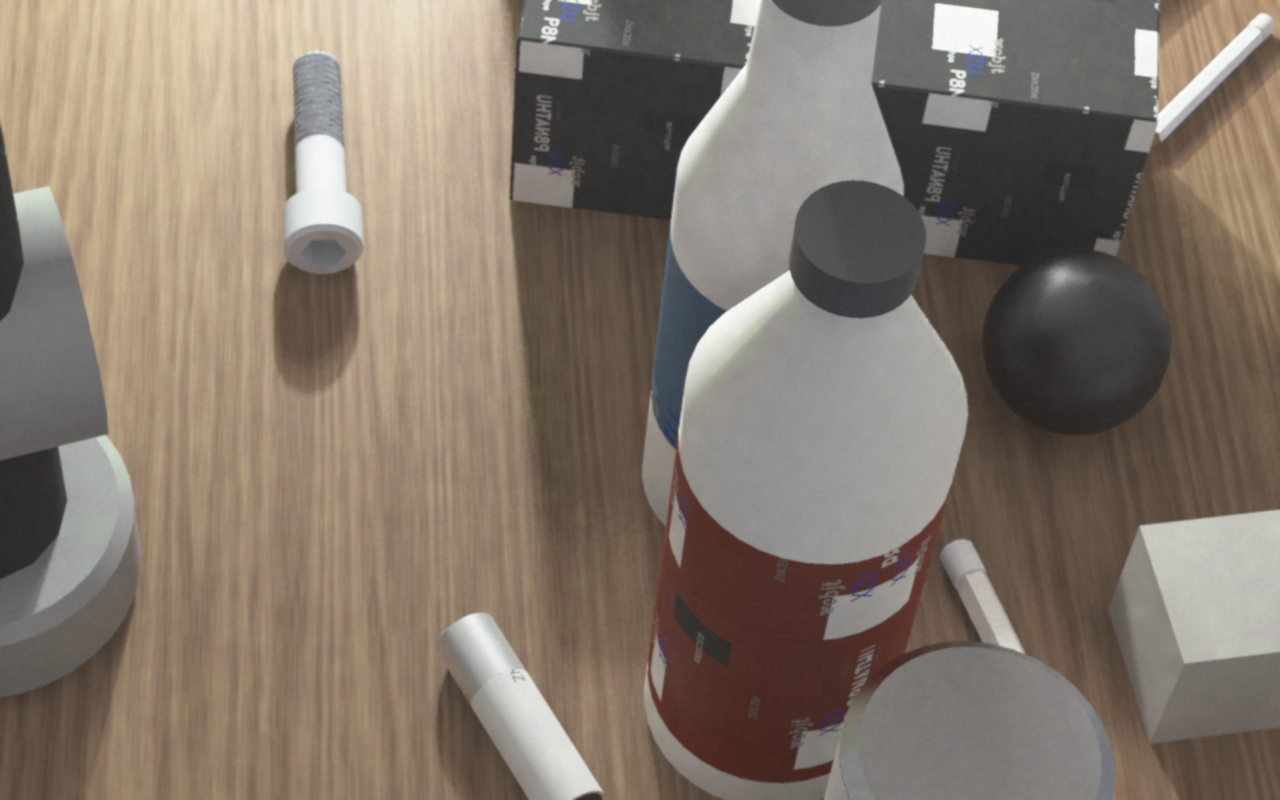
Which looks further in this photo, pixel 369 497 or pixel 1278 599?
pixel 369 497

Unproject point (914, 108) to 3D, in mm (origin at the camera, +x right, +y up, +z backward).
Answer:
(83, 88, -876)

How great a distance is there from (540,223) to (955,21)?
147 millimetres

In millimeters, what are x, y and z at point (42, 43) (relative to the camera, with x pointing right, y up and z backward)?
(-197, 118, -959)

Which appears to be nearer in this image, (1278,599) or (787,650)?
(787,650)

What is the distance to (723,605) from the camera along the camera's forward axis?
73.7 cm

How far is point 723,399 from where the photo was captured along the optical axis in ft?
2.275

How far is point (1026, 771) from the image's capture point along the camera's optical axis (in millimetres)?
684

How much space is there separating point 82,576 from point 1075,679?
0.285m

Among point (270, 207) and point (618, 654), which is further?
point (270, 207)

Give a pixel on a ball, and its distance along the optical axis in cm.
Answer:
(1076, 341), 85.1 cm

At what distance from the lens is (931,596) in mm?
856

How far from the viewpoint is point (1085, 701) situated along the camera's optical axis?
2.296 feet

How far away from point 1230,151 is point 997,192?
0.108 meters

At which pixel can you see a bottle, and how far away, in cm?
[802, 502], 68.9 cm

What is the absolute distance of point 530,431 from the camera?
88.1 cm

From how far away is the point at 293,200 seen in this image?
2.951ft

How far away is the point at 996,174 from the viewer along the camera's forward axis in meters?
0.896

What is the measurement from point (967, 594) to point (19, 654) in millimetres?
271
